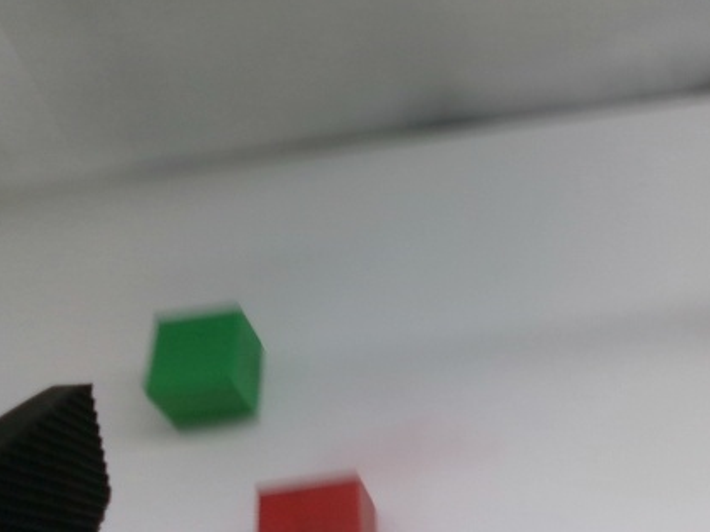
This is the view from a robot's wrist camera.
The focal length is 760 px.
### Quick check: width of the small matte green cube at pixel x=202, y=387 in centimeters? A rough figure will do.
7

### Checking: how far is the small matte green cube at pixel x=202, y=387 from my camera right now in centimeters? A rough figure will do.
44

